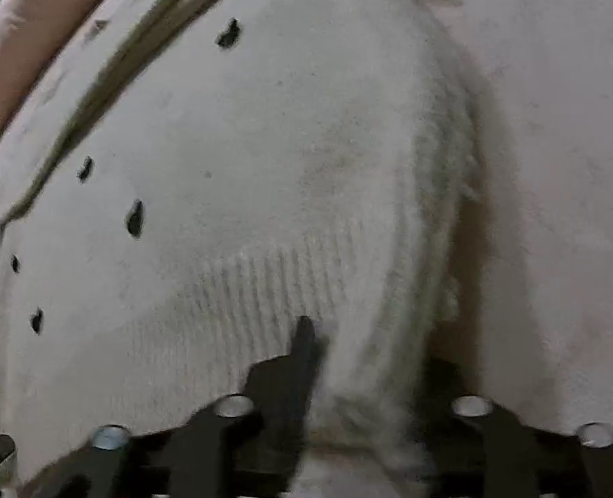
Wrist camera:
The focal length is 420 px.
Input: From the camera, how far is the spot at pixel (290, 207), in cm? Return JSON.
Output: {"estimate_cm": 15.1}
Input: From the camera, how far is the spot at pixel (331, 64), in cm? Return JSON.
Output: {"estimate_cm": 16.1}
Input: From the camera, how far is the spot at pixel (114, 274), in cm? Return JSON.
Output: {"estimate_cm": 21.5}
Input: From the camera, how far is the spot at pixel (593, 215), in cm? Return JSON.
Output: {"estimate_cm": 9.7}
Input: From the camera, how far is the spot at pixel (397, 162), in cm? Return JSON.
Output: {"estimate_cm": 10.9}
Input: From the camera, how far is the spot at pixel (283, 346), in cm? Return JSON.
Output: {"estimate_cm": 13.3}
